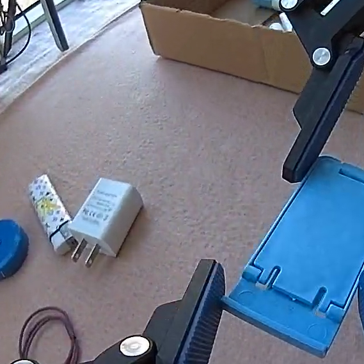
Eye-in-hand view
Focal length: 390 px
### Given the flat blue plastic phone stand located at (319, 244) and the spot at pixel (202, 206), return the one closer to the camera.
The flat blue plastic phone stand located at (319, 244).

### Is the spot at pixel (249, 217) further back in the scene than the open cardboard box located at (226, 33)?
No.

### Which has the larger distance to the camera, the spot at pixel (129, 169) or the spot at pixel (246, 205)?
The spot at pixel (129, 169).

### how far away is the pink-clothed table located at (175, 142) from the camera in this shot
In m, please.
About 0.320 metres.

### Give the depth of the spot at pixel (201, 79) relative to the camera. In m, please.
About 0.367 metres.

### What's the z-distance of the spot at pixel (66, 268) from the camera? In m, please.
About 0.271 metres.

